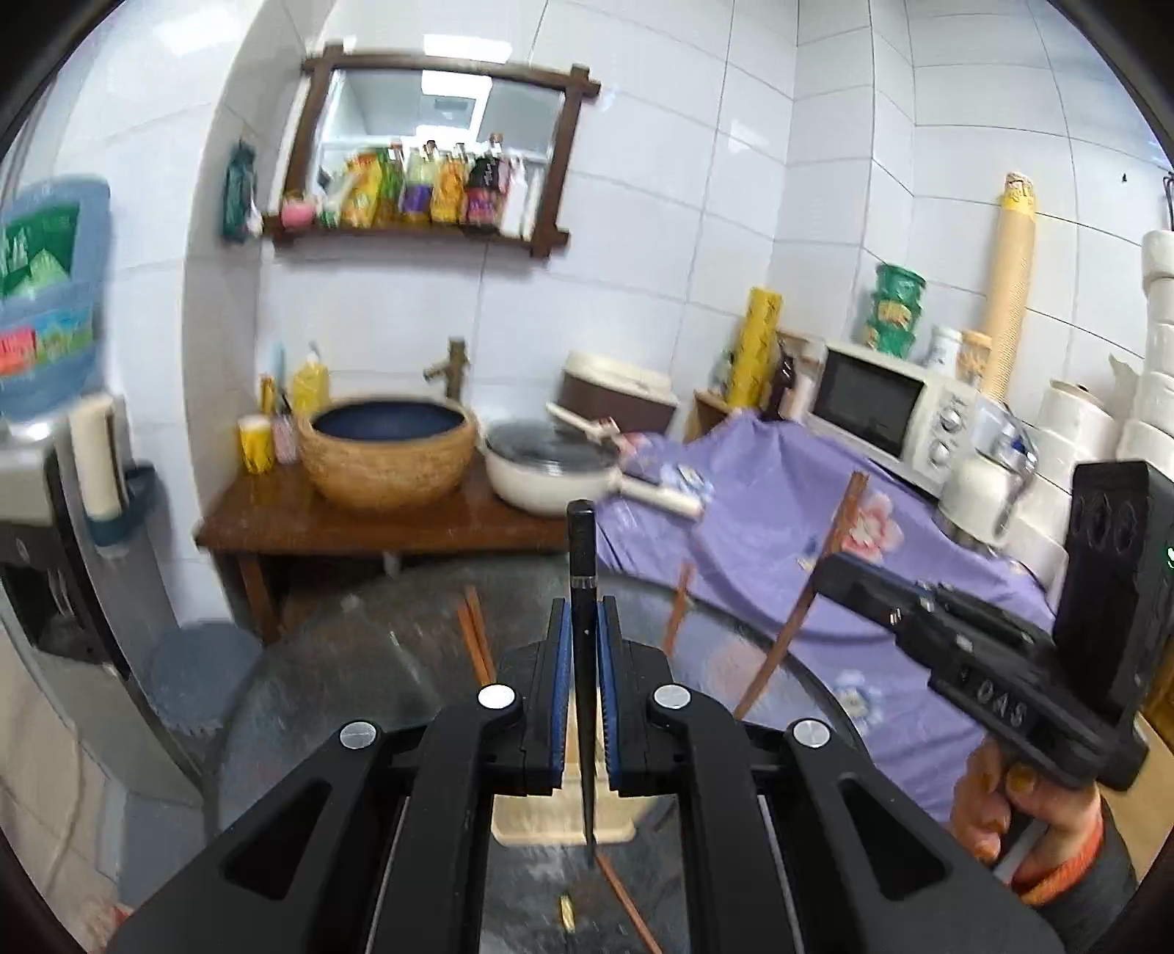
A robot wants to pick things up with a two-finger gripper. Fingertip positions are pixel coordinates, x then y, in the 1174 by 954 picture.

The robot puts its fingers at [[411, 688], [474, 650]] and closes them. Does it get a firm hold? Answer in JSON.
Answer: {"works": false, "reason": "finger_hits_object"}

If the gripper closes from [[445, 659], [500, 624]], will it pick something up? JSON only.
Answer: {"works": true}

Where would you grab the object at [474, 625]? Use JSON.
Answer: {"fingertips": [[456, 652], [486, 627]]}

